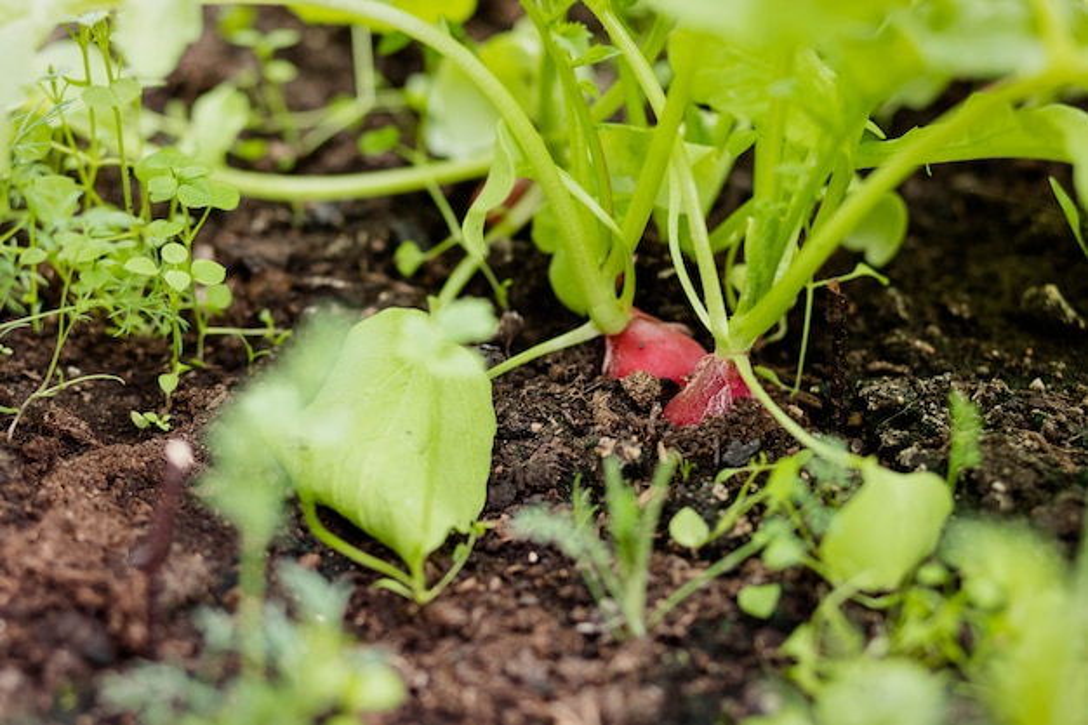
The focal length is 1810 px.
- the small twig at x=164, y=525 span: 0.04 metres
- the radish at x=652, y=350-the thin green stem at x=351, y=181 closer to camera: The radish
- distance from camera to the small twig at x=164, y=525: 0.32 metres
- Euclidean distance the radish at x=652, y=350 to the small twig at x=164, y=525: 0.11 metres
